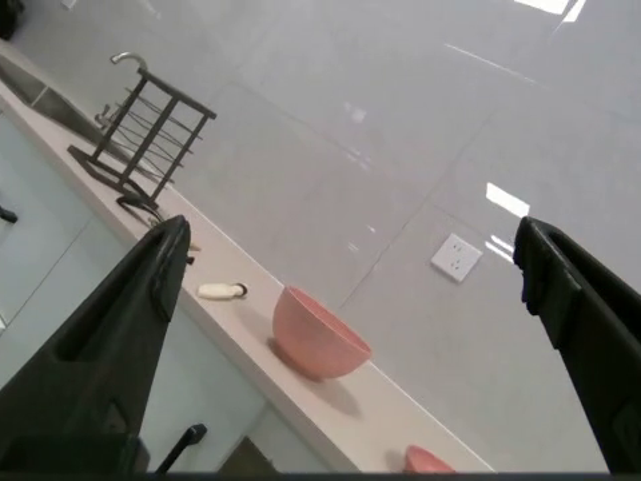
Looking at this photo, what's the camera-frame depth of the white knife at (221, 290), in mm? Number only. 567
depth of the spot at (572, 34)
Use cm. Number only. 100.3
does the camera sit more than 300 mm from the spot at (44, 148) Yes.
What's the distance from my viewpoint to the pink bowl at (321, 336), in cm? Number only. 50.2
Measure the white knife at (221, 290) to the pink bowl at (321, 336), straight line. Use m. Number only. 0.152
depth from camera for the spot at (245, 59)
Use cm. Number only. 139.6
